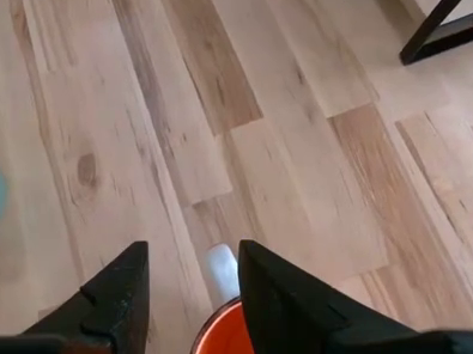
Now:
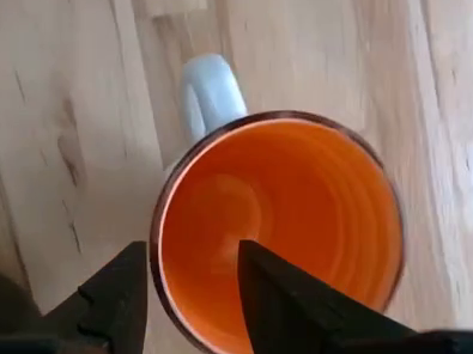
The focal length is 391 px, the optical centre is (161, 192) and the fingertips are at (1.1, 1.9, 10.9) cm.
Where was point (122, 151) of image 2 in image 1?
[182, 306]
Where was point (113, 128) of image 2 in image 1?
[173, 287]
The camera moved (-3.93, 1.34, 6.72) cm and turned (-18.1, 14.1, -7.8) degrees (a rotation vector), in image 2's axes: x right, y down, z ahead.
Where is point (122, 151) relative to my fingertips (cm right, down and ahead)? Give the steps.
Match in image 1: (182, 306)
Lens distortion: small
Without the rotation = (182, 306) rotated by (18.1, -14.1, 7.8) degrees = (78, 175)
Parallax in x = 78 - 122 = -44 px
Pixels from centre = 78 - 161 = -83 px
Depth = (focal length * move right - pixels from centre * move ahead) / parallax = (391 * (-3.93) - (-83) * 6.72) / (-44) = (-1536.63 - (-557.76)) / (-44) = -978.87 / (-44) = 22.2 cm
Right of the camera = (x - centre x) * depth / focal length = (122 - 161) * 22.2 / 391 = -2.2 cm
Down from the camera = (y - centre y) * depth / focal length = (151 - 192) * 22.2 / 391 = -2.3 cm
Offset = (right, down, depth) - fingertips = (-2.2, -2.3, 22.2) - (1.1, 1.9, 10.9) = (-3.3, -4.2, 11.3) cm
Between the fingers? no
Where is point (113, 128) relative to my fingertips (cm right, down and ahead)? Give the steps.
Match in image 1: (173, 287)
Lens distortion: small
Without the rotation = (173, 287) rotated by (18.1, -14.1, 7.8) degrees = (71, 156)
Parallax in x = 71 - 113 = -42 px
Pixels from centre = 71 - 161 = -90 px
Depth = (focal length * move right - pixels from centre * move ahead) / parallax = (391 * (-3.93) - (-90) * 6.72) / (-42) = (-1536.63 - (-604.8)) / (-42) = -931.83 / (-42) = 22.2 cm
Right of the camera = (x - centre x) * depth / focal length = (113 - 161) * 22.2 / 391 = -2.7 cm
Down from the camera = (y - centre y) * depth / focal length = (128 - 192) * 22.2 / 391 = -3.6 cm
Offset = (right, down, depth) - fingertips = (-2.7, -3.6, 22.2) - (1.1, 1.9, 10.9) = (-3.8, -5.5, 11.3) cm
Between the fingers? no
